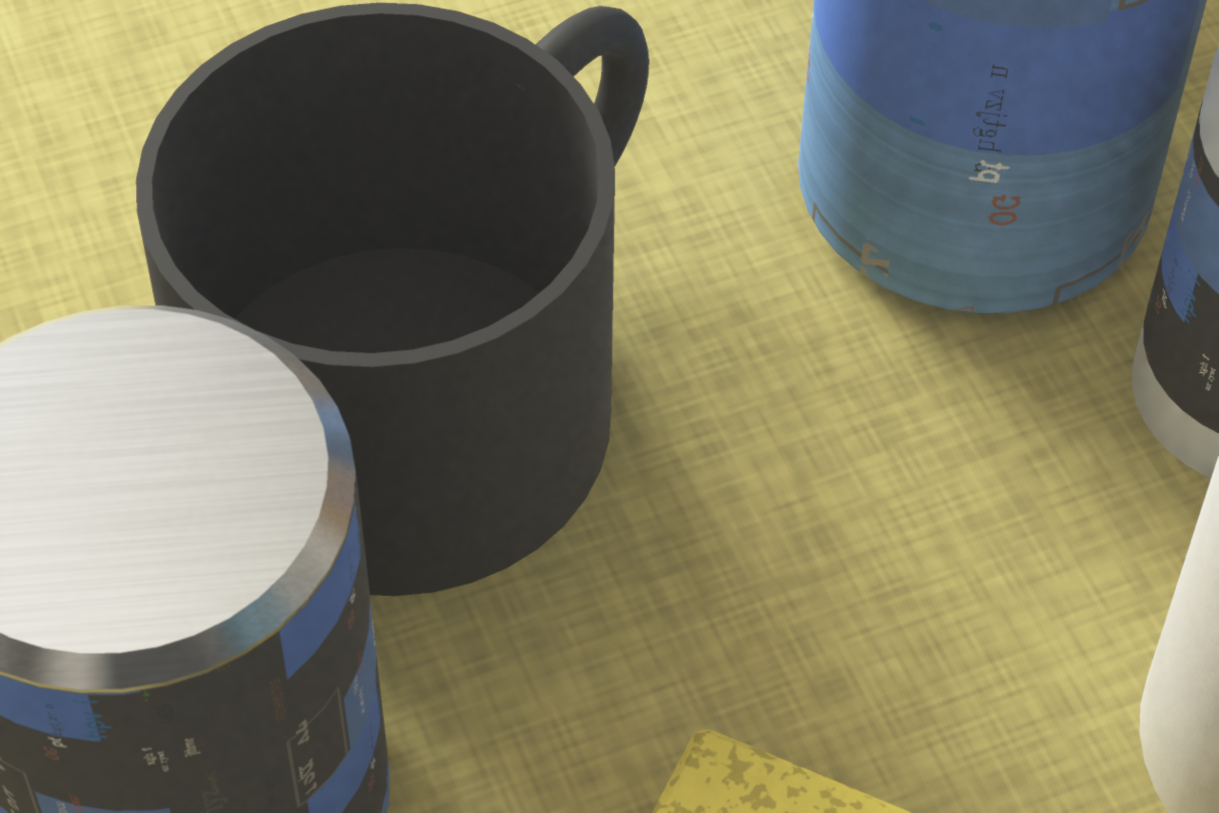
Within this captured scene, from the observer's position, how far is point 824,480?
575mm

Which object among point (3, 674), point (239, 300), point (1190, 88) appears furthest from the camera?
point (1190, 88)

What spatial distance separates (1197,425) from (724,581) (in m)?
0.10

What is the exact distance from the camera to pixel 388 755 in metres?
0.54

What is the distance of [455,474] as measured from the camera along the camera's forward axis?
528 mm

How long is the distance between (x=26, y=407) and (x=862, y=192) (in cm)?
20.2

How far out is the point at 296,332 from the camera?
1.941ft

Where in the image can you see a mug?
[413,244]

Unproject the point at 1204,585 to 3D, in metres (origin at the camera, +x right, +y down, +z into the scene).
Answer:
(0.103, 0.031, 0.486)

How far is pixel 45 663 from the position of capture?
42.3 centimetres

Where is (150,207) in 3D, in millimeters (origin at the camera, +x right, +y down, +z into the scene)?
(-85, -37, 517)

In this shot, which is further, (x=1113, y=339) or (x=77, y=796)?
(x=1113, y=339)

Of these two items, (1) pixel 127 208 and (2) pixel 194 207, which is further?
(1) pixel 127 208

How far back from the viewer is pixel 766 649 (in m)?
0.55

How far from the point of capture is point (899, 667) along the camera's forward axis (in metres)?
0.55

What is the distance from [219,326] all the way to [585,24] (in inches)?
5.18

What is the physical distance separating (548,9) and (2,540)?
26.0cm

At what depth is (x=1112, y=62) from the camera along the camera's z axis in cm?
53.5
